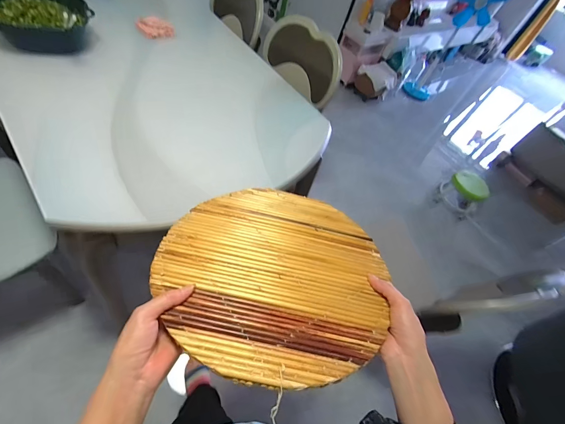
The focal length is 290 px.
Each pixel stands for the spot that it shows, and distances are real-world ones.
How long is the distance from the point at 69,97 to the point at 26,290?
2.410 ft

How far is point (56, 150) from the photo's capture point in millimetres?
669

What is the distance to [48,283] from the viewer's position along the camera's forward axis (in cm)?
110.2

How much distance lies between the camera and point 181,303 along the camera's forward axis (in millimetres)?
329

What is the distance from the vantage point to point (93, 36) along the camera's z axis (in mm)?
967

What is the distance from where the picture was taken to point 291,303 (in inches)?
14.06

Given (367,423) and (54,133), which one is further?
(54,133)

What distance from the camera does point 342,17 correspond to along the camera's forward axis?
7.867 feet

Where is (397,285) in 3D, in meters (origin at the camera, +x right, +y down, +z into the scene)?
(0.953, 0.604, 2.389)

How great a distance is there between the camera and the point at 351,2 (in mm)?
2321

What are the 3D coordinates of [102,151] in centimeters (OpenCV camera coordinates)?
(-44.1, -14.9, 71.1)

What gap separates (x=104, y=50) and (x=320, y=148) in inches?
30.56

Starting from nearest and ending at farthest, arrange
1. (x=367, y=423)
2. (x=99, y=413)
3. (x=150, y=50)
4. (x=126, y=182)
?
(x=99, y=413)
(x=367, y=423)
(x=126, y=182)
(x=150, y=50)

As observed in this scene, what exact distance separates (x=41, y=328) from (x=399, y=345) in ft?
4.350

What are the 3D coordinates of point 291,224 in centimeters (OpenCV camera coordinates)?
(1.4, 2.0, 46.8)

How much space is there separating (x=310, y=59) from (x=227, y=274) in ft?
4.104

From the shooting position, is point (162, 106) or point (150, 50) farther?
point (150, 50)

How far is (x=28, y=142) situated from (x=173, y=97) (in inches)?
15.32

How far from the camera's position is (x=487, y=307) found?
27.00 inches

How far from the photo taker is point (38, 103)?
74.9 cm

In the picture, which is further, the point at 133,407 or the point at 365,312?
the point at 365,312

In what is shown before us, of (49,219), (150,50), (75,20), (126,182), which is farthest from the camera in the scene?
(150,50)

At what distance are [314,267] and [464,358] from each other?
59.43 inches
